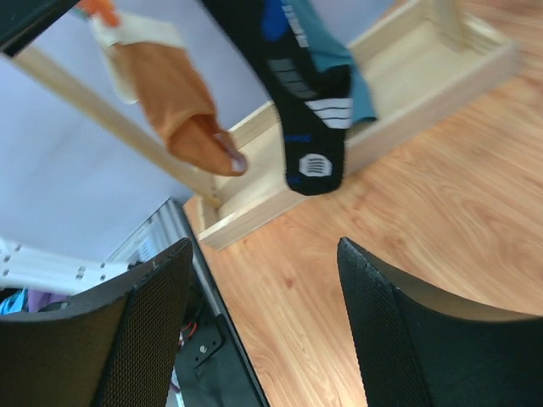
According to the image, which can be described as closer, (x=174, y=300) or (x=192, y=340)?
(x=174, y=300)

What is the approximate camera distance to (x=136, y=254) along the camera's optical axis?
774 mm

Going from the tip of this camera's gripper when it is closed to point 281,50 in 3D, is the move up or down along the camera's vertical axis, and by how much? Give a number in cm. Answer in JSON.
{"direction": "up", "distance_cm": 15.9}

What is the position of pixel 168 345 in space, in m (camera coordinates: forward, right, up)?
(0.112, -0.034, -0.049)

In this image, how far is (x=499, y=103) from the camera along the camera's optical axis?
46.4cm

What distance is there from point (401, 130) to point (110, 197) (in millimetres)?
625

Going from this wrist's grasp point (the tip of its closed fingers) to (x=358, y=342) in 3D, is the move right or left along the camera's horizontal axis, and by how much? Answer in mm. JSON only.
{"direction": "right", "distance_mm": 34}

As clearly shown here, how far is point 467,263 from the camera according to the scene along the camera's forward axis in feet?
1.279

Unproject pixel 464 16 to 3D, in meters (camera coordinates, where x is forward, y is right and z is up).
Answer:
(0.492, 0.299, 0.282)

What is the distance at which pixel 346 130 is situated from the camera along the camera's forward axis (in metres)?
0.394

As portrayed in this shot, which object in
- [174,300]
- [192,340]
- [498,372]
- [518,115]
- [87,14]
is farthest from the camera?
[192,340]

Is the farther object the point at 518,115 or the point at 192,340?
the point at 192,340

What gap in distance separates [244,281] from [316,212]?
170 mm

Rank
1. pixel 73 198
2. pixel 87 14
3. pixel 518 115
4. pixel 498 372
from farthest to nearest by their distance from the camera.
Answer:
pixel 73 198 → pixel 518 115 → pixel 87 14 → pixel 498 372

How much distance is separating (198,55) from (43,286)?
0.482 metres

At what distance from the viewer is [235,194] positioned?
67.4 centimetres

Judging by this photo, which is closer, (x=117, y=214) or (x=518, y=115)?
(x=518, y=115)

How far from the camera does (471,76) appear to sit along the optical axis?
1.509 ft

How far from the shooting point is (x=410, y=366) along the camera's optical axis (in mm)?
75

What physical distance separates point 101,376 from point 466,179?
48.3cm

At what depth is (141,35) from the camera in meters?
0.345

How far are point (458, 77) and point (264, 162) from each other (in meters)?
0.362

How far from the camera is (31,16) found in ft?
0.663

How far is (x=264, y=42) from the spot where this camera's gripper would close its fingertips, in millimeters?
225

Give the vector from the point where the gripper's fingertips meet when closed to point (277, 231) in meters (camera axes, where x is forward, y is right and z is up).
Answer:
(0.427, 0.017, -0.030)

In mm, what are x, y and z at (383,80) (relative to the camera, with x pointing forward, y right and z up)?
(601, 212, 223)

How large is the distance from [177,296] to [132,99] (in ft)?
1.069
